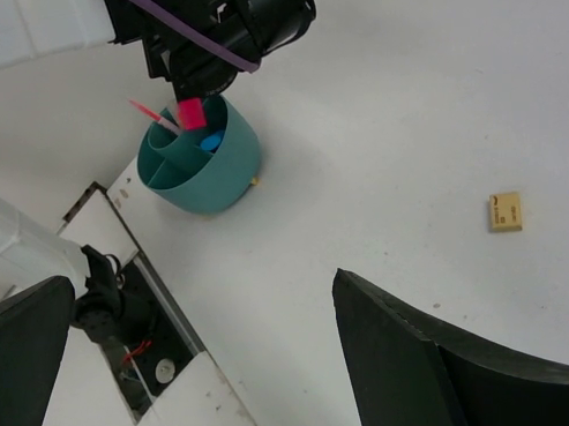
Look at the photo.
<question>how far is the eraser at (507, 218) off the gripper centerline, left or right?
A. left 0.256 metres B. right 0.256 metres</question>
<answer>B.</answer>
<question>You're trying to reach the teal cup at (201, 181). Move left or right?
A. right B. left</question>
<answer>B.</answer>
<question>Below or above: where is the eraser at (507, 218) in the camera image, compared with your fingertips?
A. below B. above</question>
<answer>B.</answer>
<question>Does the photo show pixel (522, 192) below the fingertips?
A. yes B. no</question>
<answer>B.</answer>
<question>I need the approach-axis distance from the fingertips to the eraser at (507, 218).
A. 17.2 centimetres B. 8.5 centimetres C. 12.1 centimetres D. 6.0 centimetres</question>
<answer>A.</answer>
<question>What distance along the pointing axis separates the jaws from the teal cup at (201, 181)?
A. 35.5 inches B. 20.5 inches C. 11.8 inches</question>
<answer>C.</answer>
